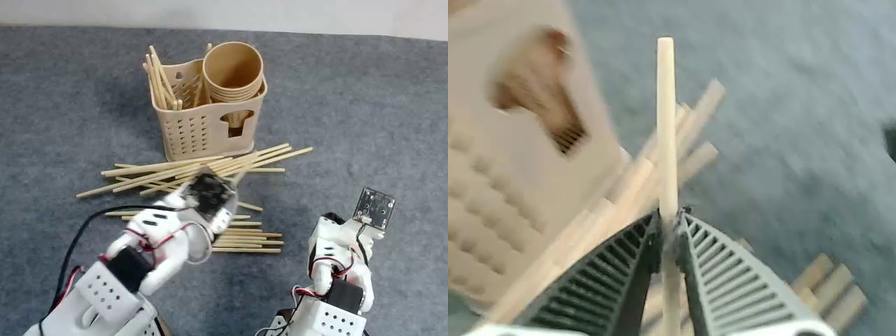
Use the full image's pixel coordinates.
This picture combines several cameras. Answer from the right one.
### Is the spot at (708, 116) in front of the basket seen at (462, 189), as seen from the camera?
no

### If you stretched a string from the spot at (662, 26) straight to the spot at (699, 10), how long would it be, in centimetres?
4.3

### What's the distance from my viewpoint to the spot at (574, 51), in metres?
0.191

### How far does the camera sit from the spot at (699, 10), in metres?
0.399

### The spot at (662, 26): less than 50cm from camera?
yes

